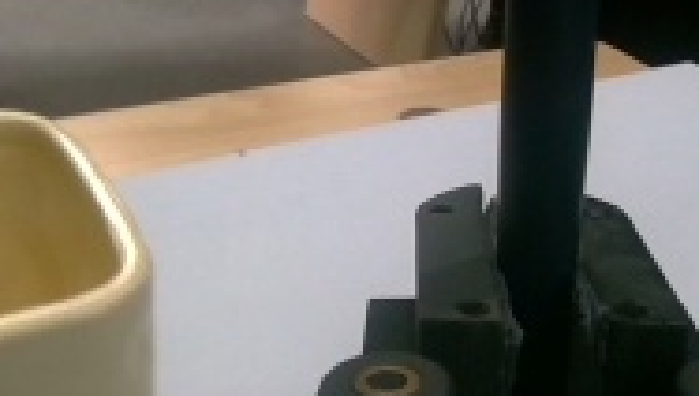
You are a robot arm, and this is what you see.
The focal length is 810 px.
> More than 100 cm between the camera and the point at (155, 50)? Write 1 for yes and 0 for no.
1
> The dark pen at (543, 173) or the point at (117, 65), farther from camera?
the point at (117, 65)
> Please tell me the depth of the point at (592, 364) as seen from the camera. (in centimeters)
8 cm
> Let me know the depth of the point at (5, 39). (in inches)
82 in
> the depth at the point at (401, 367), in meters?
0.08 m
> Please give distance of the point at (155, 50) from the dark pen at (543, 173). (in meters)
2.14 m
